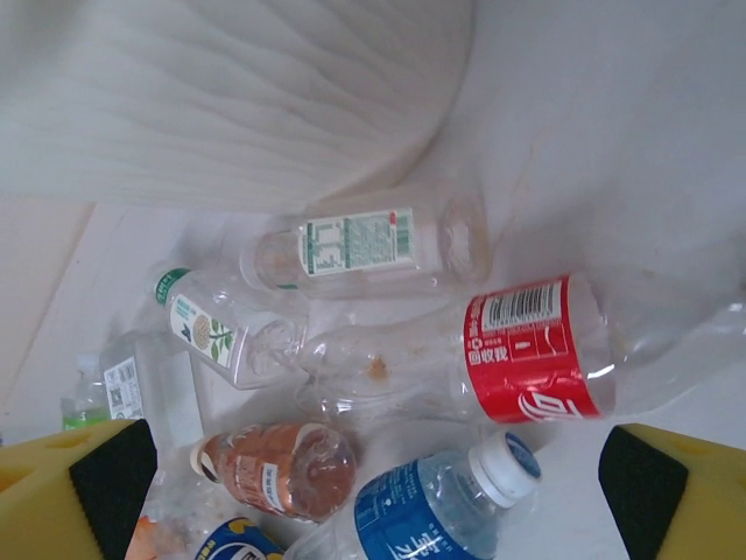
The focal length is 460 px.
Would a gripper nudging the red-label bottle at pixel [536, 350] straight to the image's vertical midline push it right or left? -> left
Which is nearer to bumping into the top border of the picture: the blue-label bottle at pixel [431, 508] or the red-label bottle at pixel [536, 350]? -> the red-label bottle
